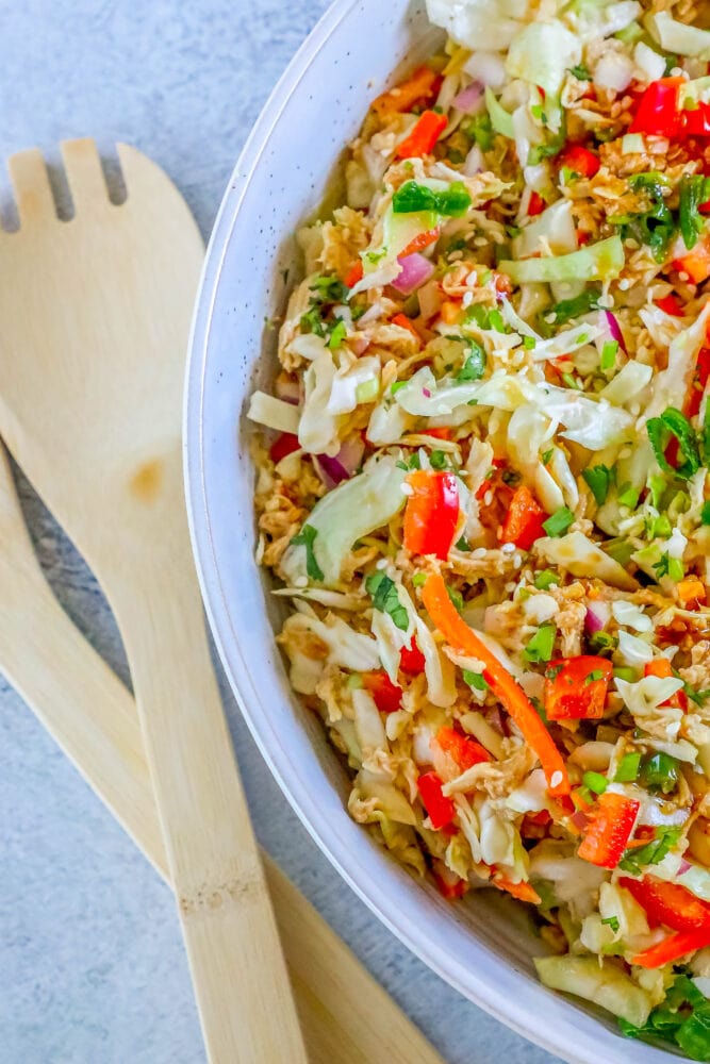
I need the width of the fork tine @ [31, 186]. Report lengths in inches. ~0.4 in
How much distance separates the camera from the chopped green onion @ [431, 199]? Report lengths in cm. ~35.4 cm
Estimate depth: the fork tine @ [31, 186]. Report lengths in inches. ~16.0 in
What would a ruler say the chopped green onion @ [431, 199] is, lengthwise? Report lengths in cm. ~1.9 cm
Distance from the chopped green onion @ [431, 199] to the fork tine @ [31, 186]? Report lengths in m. ~0.121 m
